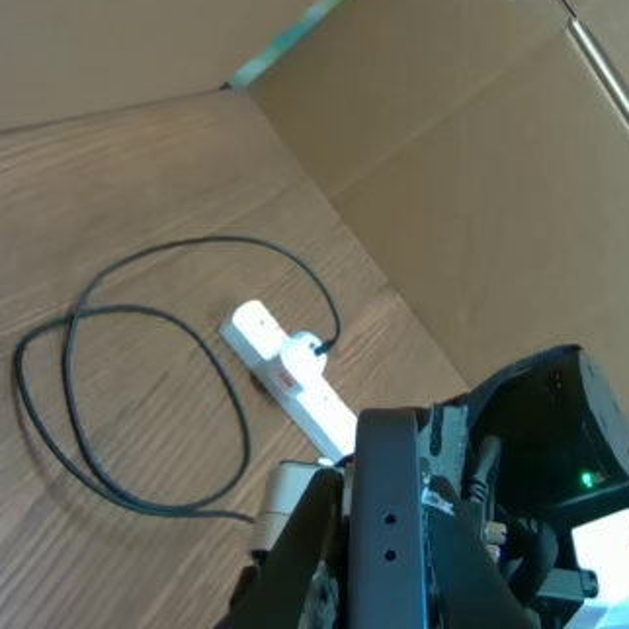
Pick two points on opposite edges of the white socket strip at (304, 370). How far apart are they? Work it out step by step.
True span ≈ 7.2 cm
Edge pixels: (272, 397), (325, 354)
Apparent span = sqrt((325 - 272)^2 + (397 - 354)^2) = 68 px
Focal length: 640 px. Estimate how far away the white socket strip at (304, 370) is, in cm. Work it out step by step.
Depth = focal length * true span / apparent span = 640 * 7.2 / 68 = 67.8 cm
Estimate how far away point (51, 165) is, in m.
0.593
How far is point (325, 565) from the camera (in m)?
0.067
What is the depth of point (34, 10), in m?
0.441
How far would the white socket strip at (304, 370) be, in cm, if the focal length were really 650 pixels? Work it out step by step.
Depth = focal length * true span / apparent span = 650 * 7.2 / 68 = 68.8 cm
